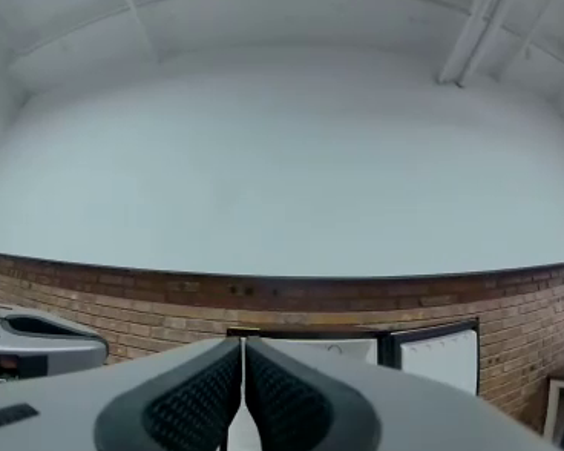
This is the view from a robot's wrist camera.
Could you figure out which of the spot at <428, 141> and the spot at <138, 184> is farther away?
A: the spot at <428, 141> B: the spot at <138, 184>
A
Determine whether the spot at <285, 141> or the spot at <258, 45> is closer to the camera.
A: the spot at <258, 45> B: the spot at <285, 141>
B
I want to know how far the spot at <187, 102> is from the camera.
A: 209 mm B: 1249 mm C: 379 mm D: 688 mm
B
How far does the spot at <55, 163> lie from the point of view of this shot?
A: 410 mm B: 664 mm C: 1078 mm D: 252 mm
C
